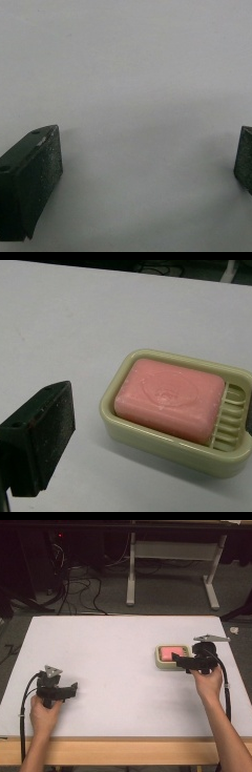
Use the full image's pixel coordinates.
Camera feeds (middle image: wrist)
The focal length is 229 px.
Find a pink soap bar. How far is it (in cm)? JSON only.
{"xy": [170, 398], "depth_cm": 17.0}
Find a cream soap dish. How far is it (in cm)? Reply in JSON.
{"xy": [171, 444], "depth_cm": 16.5}
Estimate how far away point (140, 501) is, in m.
0.173
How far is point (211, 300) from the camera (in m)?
0.303
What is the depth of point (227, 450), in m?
0.169
